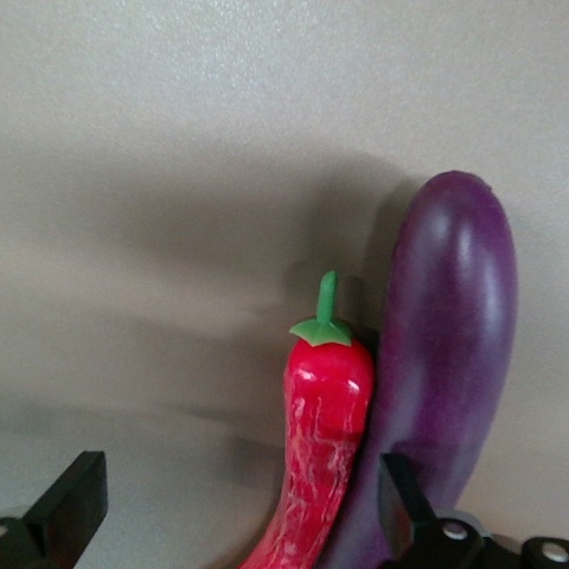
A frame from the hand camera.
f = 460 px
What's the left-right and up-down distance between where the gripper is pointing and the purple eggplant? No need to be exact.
Pointing the fingers straight at the purple eggplant calls for a shift of 6 cm to the right and 5 cm up.
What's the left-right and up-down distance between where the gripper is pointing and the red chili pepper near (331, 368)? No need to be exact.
Pointing the fingers straight at the red chili pepper calls for a shift of 3 cm to the right and 4 cm up.
